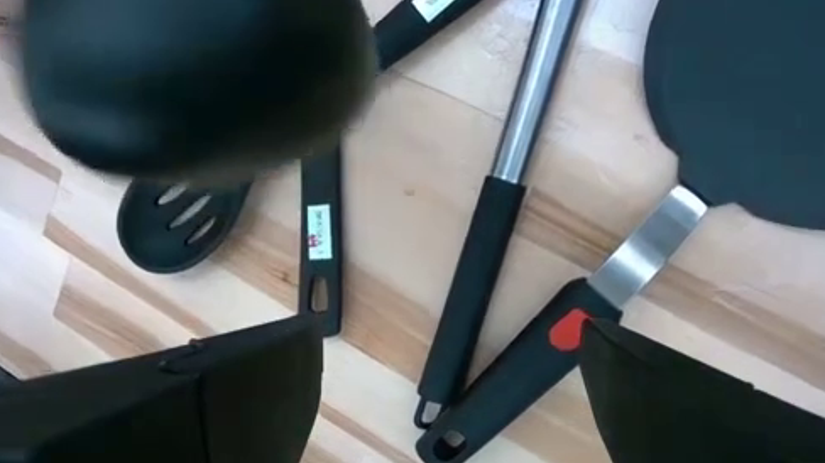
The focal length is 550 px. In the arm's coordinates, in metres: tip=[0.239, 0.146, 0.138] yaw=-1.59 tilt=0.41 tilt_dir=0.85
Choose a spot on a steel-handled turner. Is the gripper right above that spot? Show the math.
Steel-handled turner: at (783, 83)
Going straight down, the gripper lands at: (533, 254)
Offset right in the picture ≈ 0.094 m
Offset up in the picture ≈ 0.072 m
Picture right, in the arm's axes = (cos(yaw), sin(yaw)) = (cos(-1.59), sin(-1.59)) = (-0.019, -1.000)
Picture up, in the arm's axes = (-sin(yaw), cos(yaw)) = (1.000, -0.019)
Move = offset right · picture right + offset up · picture up = 0.094 · (-0.019, -1.000) + 0.072 · (1.000, -0.019) = (0.070, -0.095) m
Target = tip + move = (0.239, 0.146) + (0.070, -0.095) = (0.309, 0.051) m
Length of the move = √(0.070² + (-0.095)²) = 0.118 m
Lined up (within 0.02 m)? 0.118 ≥ 0.02, so no
